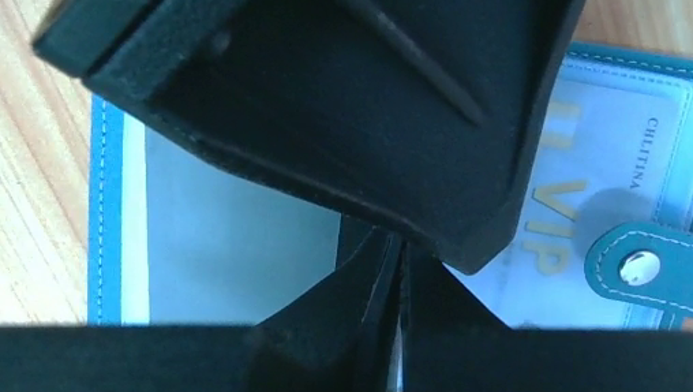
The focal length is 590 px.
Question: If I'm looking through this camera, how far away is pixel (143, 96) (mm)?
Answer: Estimated at 58 mm.

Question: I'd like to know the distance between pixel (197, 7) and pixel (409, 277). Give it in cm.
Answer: Just about 6 cm.

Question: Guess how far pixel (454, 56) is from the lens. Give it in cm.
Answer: About 8 cm from the camera.

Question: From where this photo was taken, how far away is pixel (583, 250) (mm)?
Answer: It's roughly 142 mm from the lens.

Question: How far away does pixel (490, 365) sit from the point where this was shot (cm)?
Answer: Depth: 3 cm.

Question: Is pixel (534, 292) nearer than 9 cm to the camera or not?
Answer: no

